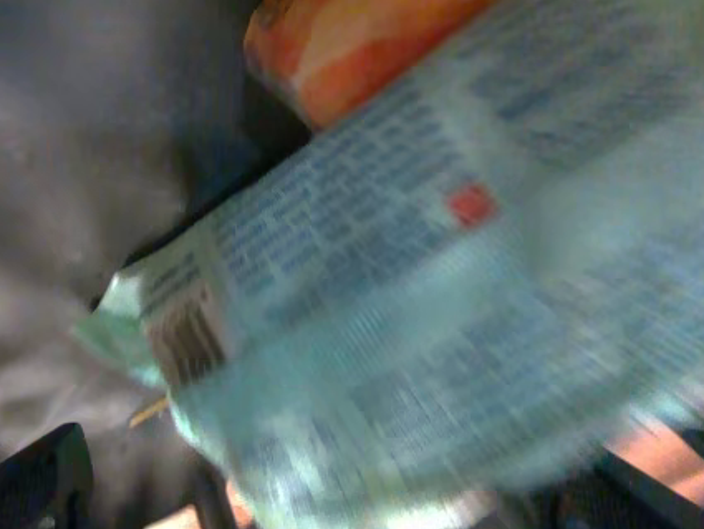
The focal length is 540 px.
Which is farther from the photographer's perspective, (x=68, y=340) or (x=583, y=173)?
(x=68, y=340)

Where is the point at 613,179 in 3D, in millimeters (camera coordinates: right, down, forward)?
(33, -11, 69)

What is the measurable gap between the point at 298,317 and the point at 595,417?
0.139 ft

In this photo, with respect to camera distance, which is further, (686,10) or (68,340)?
(68,340)

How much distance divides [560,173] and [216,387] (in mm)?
60

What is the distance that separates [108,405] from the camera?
13.0 centimetres

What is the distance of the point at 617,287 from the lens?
0.229 ft

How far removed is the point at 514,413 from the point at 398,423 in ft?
0.052

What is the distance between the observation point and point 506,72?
0.235ft

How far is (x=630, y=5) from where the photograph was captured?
0.223 ft

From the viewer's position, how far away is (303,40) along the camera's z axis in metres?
0.075

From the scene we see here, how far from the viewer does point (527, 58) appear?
71 millimetres

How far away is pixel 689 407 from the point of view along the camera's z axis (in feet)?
0.234

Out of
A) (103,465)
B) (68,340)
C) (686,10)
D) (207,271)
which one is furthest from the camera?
(103,465)

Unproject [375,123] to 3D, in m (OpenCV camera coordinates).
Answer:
(0.003, -0.020, 0.077)

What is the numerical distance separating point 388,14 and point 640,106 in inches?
1.34

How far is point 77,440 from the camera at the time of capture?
8.7 cm

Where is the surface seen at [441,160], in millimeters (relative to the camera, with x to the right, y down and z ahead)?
(12, -14, 75)

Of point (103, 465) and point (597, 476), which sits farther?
point (103, 465)

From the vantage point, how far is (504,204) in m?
0.073

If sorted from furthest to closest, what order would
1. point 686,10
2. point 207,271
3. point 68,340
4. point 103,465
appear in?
point 103,465, point 68,340, point 207,271, point 686,10

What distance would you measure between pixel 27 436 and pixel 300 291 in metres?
0.094
